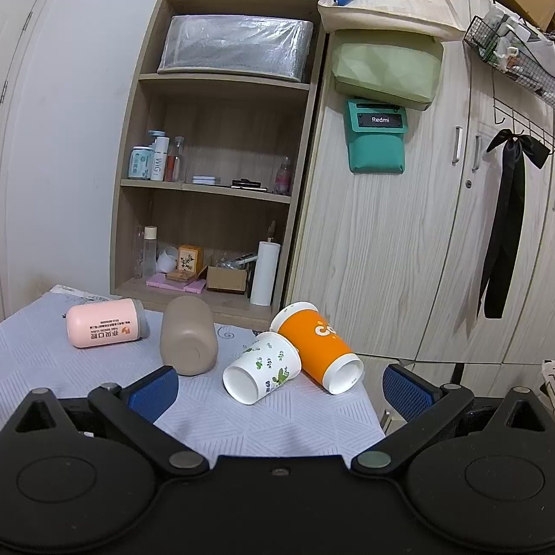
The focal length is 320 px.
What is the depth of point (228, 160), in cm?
97.7
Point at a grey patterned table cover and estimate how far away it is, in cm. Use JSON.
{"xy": [26, 353], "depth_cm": 33.2}
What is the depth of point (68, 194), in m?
1.050
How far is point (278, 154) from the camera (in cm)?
97.3
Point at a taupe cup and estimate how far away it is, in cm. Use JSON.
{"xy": [187, 332], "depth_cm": 36.8}
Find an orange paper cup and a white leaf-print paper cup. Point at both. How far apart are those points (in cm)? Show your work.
Orange paper cup: pixel (327, 359), depth: about 40.1 cm
White leaf-print paper cup: pixel (270, 361), depth: about 36.7 cm
Difference in the image plane: about 7.2 cm
Depth difference = 40.1 - 36.7 = 3.4 cm
Distance = sqrt(difference in the image plane^2 + depth difference^2) = sqrt(7.2^2 + 3.4^2) = 8.0 cm
